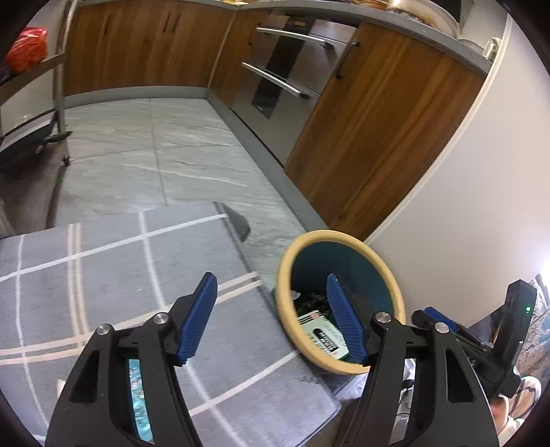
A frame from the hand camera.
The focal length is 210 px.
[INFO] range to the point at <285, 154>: 30in.
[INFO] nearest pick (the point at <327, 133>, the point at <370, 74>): The point at <370, 74>.
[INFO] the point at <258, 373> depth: 8in.
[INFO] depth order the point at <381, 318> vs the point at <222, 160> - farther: The point at <222, 160>.
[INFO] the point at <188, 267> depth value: 11in.
